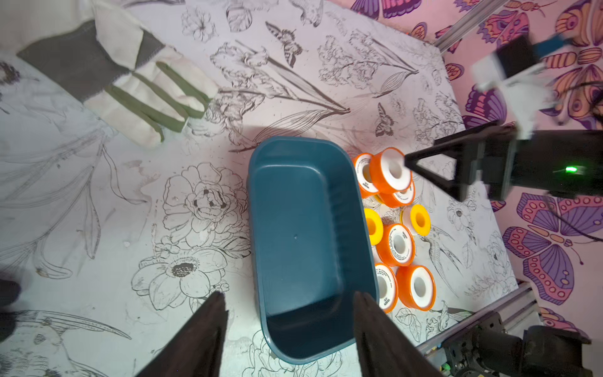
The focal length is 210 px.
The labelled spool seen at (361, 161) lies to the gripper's right.
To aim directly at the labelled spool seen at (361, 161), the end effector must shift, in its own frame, down.
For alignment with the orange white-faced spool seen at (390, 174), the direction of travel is right.
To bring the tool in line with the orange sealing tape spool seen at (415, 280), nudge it right.
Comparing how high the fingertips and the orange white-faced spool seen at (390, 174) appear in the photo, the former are lower.
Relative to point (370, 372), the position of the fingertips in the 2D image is higher.
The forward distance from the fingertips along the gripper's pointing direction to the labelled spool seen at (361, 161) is 27.2 centimetres.
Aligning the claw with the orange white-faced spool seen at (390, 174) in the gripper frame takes 15.8 centimetres right and 5.1 centimetres down.
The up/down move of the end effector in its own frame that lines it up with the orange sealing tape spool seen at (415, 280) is 23.7 centimetres down.
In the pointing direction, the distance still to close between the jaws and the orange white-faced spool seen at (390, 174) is 24.7 centimetres.
